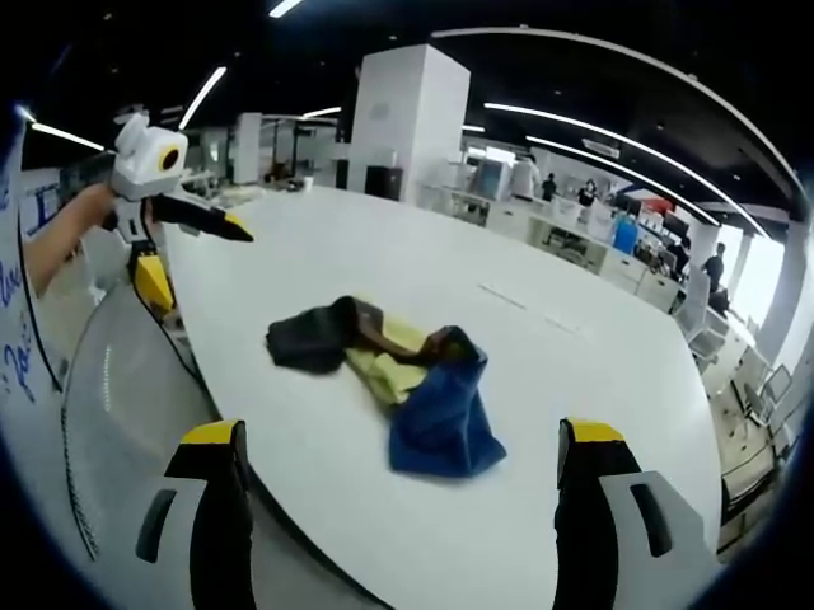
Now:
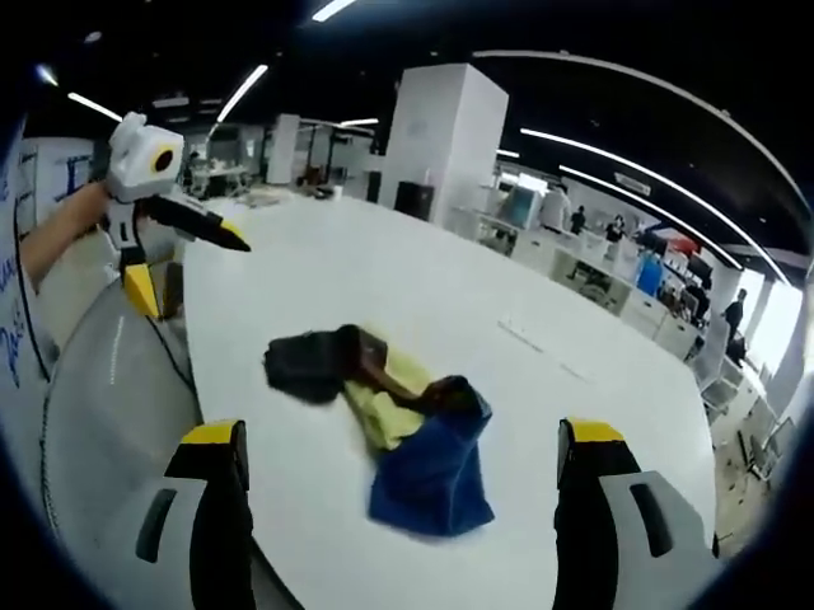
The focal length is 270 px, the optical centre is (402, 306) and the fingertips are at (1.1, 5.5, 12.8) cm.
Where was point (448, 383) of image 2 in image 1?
[444, 335]
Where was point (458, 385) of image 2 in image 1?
[454, 336]
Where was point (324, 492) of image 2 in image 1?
[343, 453]
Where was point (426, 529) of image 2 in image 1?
[445, 472]
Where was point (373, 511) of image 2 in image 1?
[392, 462]
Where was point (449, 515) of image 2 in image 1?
[466, 456]
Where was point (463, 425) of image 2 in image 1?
[463, 370]
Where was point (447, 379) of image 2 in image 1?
[442, 330]
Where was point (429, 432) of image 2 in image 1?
[433, 381]
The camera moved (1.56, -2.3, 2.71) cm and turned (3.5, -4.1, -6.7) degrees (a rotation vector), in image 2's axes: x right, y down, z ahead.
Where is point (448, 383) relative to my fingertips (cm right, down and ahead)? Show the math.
Same point in image 1: (444, 335)
Lens distortion: too large to triangulate
Depth by eye ≈ 26.1 cm
Right of the camera ≈ 4.6 cm
Down from the camera ≈ 7.8 cm
From the fingertips = (right, down, depth) − fingertips = (4.6, 7.8, 26.1) − (1.1, 5.5, 12.8) = (3.5, 2.3, 13.3) cm
Would closing now pinch that exact spot? no
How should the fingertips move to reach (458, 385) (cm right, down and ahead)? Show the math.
Same point in image 1: (454, 336)
Lens distortion: too large to triangulate
Depth by eye ≈ 25.6 cm
Right of the camera ≈ 5.6 cm
Down from the camera ≈ 7.9 cm
From the fingertips = (right, down, depth) − fingertips = (5.6, 7.9, 25.6) − (1.1, 5.5, 12.8) = (4.5, 2.4, 12.8) cm
Would closing now pinch that exact spot? no
